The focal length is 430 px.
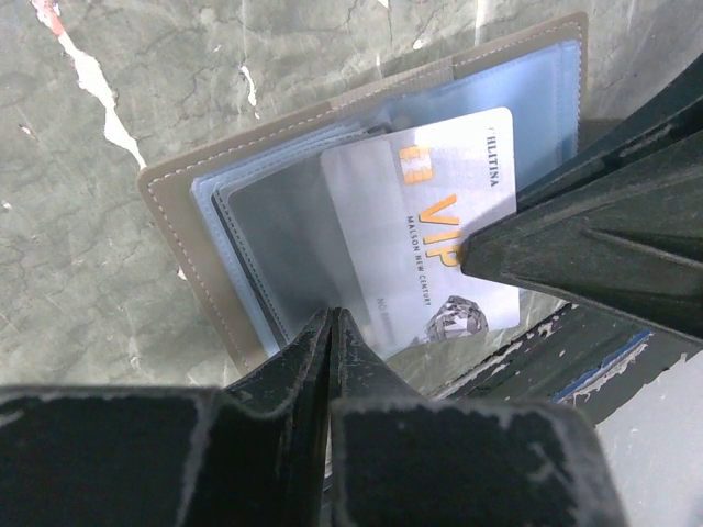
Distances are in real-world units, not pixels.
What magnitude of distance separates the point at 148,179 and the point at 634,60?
0.198 metres

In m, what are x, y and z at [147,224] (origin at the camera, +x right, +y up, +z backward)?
(-0.058, 0.012, -0.123)

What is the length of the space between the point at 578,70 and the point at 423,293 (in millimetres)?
99

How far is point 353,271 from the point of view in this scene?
145mm

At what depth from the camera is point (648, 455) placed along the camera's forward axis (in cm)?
34.8

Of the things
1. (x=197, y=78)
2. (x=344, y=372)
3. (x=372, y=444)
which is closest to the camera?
(x=372, y=444)

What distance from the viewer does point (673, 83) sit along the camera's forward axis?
0.123 meters

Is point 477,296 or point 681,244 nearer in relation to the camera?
point 681,244

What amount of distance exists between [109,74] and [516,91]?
0.404 ft

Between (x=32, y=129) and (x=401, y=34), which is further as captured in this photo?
(x=401, y=34)

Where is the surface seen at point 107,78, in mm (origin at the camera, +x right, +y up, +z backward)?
(-61, 47, -106)

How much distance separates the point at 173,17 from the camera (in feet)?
0.351

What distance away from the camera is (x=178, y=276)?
0.132 m

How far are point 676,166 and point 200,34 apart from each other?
0.123 meters

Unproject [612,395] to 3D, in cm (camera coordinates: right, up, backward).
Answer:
(17.1, -8.4, -27.7)

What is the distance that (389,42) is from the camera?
0.133m

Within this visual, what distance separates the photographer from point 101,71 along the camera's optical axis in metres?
0.105

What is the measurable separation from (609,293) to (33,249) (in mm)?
164

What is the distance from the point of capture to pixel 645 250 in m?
0.115

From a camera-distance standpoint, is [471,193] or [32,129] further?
[471,193]

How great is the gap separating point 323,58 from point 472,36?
0.180ft

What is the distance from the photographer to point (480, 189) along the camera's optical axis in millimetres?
129

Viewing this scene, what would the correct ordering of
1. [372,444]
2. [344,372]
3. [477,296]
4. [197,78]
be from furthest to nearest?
1. [477,296]
2. [197,78]
3. [344,372]
4. [372,444]
